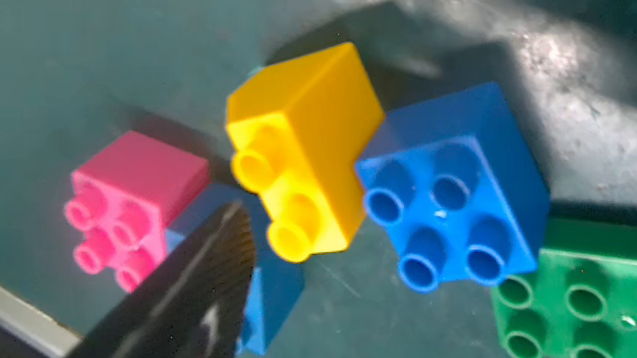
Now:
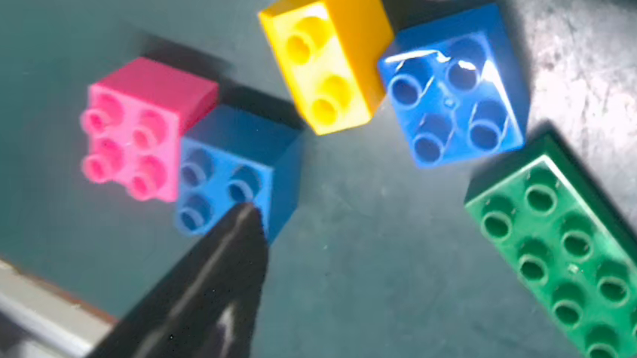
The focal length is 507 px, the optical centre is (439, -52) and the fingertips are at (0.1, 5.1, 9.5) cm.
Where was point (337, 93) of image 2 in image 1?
[303, 219]
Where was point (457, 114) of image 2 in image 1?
[454, 229]
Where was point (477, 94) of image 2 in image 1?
[471, 213]
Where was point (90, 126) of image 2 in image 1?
[72, 218]
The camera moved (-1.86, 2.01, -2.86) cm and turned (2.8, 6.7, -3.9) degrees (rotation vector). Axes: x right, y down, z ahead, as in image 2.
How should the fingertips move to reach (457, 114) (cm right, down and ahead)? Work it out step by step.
Match in image 1: (454, 229)
Lens distortion: small
With the camera's turn undone = (454, 229) rotated by (-2.8, -6.7, 3.9) degrees = (373, 262)
Shift in y = 262 - 114 = 148 px
Pixels from centre = 262 - (-52) = 314 px
Depth = (focal length * move down - pixels from centre * move ahead) / shift = (507 * 2.01 - 314 * (-2.86)) / 148 = (1019.07 - (-898.04)) / 148 = 1917.11 / 148 = 13.0 cm
Right of the camera ≈ 0.5 cm
Down from the camera ≈ 4.0 cm
Offset = (right, down, depth) - fingertips = (0.5, 4.0, 13.0) - (0.1, 5.1, 9.5) = (0.4, -1.1, 3.5) cm
Would closing now pinch that exact spot? no
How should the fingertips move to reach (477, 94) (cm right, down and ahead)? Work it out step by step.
Match in image 1: (471, 213)
Lens distortion: small
With the camera's turn undone = (471, 213) rotated by (-2.8, -6.7, 3.9) degrees = (392, 245)
Shift in y = 245 - 94 = 151 px
Pixels from centre = 245 - (-52) = 297 px
Depth = (focal length * move down - pixels from centre * move ahead) / shift = (507 * 2.01 - 297 * (-2.86)) / 151 = (1019.07 - (-849.42)) / 151 = 1868.49 / 151 = 12.4 cm
Right of the camera ≈ 0.9 cm
Down from the camera ≈ 3.3 cm
Offset = (right, down, depth) - fingertips = (0.9, 3.3, 12.4) - (0.1, 5.1, 9.5) = (0.8, -1.8, 2.9) cm
Would closing now pinch that exact spot? no
